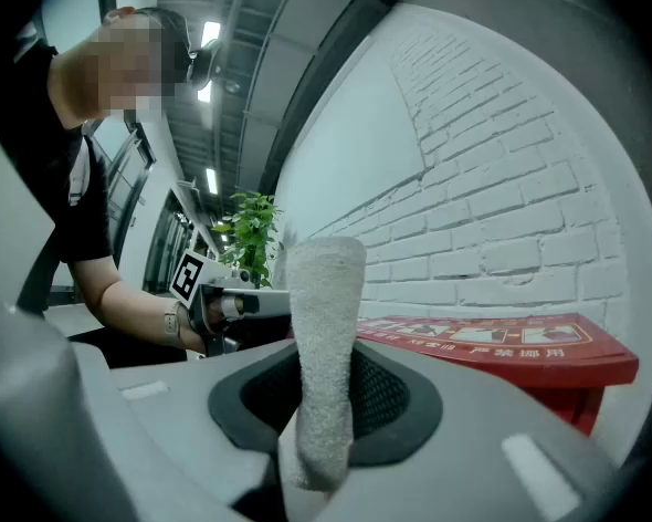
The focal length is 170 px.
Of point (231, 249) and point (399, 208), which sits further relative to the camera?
point (231, 249)

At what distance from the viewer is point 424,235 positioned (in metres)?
0.394

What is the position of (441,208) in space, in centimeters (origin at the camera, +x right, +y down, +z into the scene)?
(29.0, -13.2, 35.7)

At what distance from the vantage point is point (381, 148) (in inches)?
22.53

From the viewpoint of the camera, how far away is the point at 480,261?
26.6cm

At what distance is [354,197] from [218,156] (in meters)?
3.617

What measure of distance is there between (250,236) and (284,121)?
1930mm

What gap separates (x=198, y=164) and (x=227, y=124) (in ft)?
4.706

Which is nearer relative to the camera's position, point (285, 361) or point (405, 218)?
point (285, 361)

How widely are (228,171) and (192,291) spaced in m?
4.261

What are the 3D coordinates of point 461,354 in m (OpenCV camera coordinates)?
(0.115, 0.081, 0.108)

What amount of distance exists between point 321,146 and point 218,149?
2.781 metres

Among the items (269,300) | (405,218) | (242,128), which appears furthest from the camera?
(242,128)

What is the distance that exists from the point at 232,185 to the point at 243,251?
11.708 feet

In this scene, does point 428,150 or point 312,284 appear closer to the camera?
point 312,284

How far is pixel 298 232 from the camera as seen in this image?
1306mm

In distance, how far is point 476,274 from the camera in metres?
0.269

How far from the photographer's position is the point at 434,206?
0.374 meters

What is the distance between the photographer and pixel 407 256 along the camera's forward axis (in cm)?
43.7

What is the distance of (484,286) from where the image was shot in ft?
0.826

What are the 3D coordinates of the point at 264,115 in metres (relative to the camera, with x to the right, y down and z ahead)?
(-0.889, -2.062, 1.844)

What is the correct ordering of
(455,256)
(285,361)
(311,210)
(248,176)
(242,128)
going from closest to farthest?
(285,361)
(455,256)
(311,210)
(242,128)
(248,176)

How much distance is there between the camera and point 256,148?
2450mm
